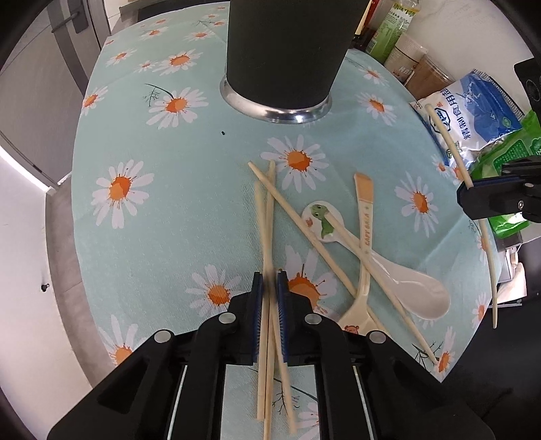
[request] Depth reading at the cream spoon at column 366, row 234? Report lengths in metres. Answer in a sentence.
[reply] Its depth is about 0.141 m.
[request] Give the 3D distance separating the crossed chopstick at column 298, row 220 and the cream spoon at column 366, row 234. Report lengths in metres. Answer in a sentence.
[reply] My estimate is 0.051 m.
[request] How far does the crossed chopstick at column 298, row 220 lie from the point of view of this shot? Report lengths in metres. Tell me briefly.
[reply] Depth: 0.145 m.
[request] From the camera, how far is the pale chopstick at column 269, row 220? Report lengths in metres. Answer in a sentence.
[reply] It's 0.144 m away.
